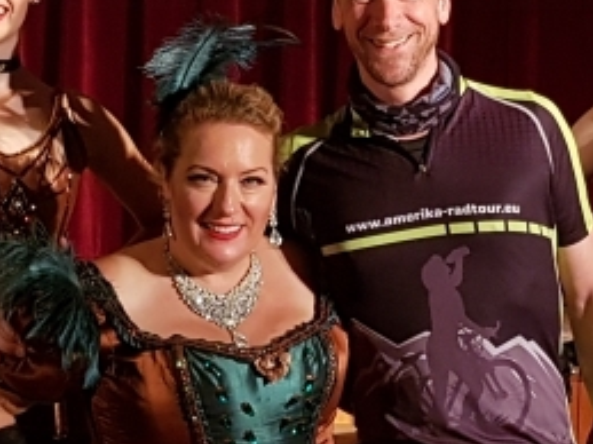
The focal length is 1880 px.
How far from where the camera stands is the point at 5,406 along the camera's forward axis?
224 cm

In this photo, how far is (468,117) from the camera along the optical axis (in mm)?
2243

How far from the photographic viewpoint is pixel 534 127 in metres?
2.25

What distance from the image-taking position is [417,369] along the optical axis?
7.14 ft

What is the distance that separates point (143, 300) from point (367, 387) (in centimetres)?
28

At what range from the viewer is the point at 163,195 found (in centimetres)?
242

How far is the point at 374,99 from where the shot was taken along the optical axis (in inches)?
88.2

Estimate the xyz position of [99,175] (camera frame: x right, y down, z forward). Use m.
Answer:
(-0.28, -0.07, 2.70)

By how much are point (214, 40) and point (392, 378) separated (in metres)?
0.46

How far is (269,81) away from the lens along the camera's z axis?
657 centimetres

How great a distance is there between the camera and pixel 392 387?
2187mm

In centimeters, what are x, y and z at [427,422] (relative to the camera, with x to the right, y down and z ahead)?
(15, 23, 217)

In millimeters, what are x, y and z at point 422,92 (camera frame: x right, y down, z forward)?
(150, -154, 2229)

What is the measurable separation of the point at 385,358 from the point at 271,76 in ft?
14.5

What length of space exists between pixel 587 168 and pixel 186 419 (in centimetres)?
77

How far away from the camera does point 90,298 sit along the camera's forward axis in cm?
215

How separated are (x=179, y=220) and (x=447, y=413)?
383 mm
